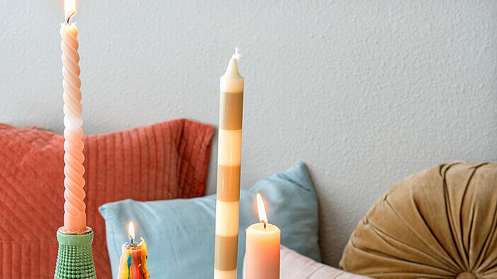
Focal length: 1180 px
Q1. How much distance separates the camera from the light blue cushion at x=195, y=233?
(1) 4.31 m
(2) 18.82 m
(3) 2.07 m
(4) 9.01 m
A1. 3

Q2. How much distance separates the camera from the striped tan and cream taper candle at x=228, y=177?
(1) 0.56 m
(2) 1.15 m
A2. 2

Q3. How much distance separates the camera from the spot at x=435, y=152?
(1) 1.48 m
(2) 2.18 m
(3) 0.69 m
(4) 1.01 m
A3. 2

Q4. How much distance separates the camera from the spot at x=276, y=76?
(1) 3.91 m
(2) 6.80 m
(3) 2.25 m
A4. 3

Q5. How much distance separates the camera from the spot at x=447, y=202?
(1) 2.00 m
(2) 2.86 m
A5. 1

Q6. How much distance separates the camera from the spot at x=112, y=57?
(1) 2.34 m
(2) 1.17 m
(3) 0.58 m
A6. 1

